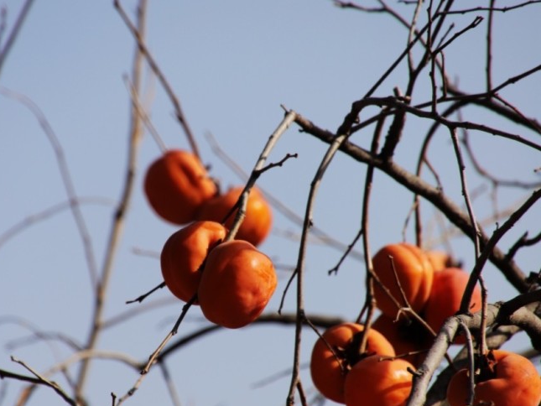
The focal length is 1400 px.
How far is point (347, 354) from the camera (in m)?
1.047
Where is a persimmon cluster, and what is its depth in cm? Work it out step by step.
Location: (209, 241)
Edge pixels: (168, 151), (250, 323)
Span in pixels = √((250 − 168)² + (323 − 151)²) = 191 px
Physical span ≈ 13.3 cm
Distance = focal length × physical span / span in pixels = 1400 × 13.3 / 191 = 97.5 cm
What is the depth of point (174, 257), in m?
0.973
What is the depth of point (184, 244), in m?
0.970
